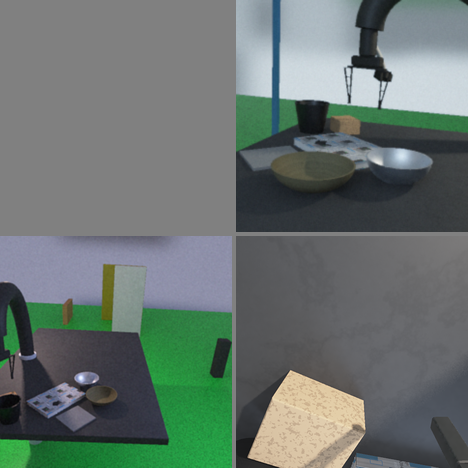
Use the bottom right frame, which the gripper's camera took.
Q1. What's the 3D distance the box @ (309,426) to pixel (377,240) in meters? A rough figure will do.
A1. A straight line from the box @ (309,426) to pixel (377,240) would be 0.13m long.

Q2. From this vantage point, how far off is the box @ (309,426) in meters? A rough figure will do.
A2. The picture puts the box @ (309,426) at a depth of 0.13m.

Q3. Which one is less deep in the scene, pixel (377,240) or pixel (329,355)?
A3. Measured from the camera, the closer of pixel (377,240) and pixel (329,355) is pixel (377,240).

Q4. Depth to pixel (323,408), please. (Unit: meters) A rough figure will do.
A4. Along the camera's viewing axis, pixel (323,408) is 0.13m out.

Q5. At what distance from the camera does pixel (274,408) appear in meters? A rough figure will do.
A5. The range from the camera to pixel (274,408) is 0.12m.

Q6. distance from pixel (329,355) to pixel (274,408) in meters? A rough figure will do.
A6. The real-world distance between pixel (329,355) and pixel (274,408) is approximately 0.05m.

